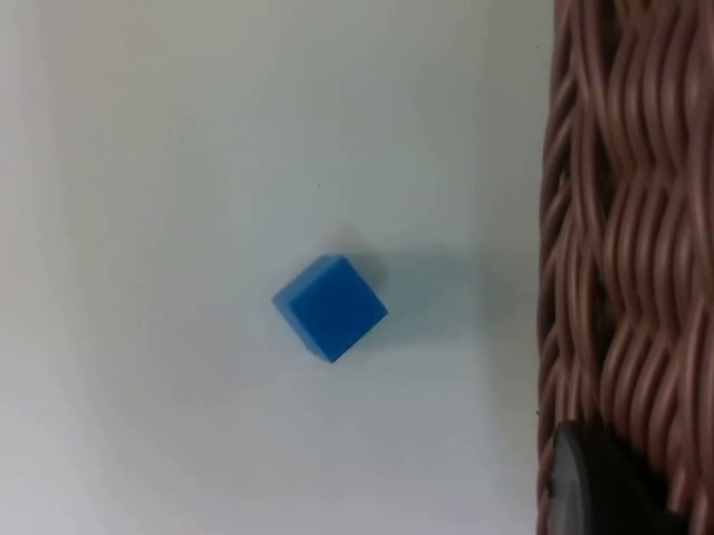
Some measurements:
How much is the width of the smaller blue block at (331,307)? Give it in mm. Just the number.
34
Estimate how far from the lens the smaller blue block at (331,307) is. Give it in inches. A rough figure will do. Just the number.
10
